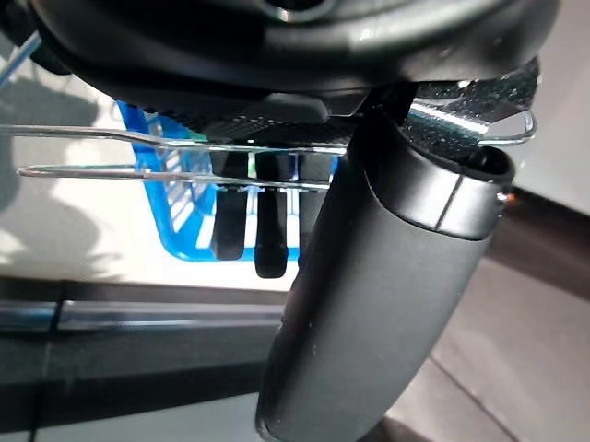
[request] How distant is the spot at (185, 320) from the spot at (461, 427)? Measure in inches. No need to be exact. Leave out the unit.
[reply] 36
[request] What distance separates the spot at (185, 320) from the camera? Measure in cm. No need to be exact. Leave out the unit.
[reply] 68
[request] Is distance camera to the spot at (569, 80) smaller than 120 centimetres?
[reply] Yep
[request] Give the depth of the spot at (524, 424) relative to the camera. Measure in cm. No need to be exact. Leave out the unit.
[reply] 79
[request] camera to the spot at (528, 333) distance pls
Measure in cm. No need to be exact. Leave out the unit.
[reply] 82
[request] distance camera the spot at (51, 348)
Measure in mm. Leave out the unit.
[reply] 563
